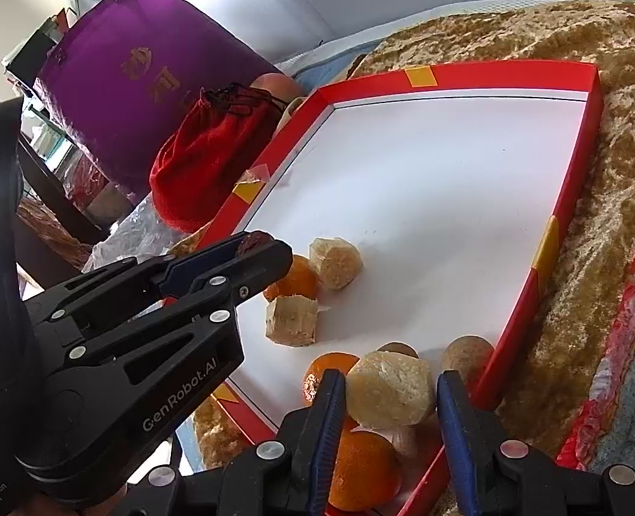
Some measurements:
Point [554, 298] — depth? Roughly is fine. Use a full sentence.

Point [554, 298] lies at roughly 12 centimetres from the camera.

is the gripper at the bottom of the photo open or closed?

it's partly open, with its jaws either side of a pale chunk.

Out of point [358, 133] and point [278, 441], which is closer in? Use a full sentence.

Of point [358, 133] and point [278, 441], the camera is closer to point [278, 441].

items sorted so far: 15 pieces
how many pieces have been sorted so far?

15 pieces

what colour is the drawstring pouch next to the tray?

red, with a dark cord

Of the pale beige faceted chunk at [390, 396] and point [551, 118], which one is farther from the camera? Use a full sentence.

In this photo, of point [551, 118] and the pale beige faceted chunk at [390, 396], the more distant one is point [551, 118].

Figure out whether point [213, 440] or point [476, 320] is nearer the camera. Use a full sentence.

Out of point [476, 320] and point [213, 440], closest to the camera is point [476, 320].

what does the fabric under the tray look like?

it's a shiny golden-brown fabric with a crushed, velvety texture.

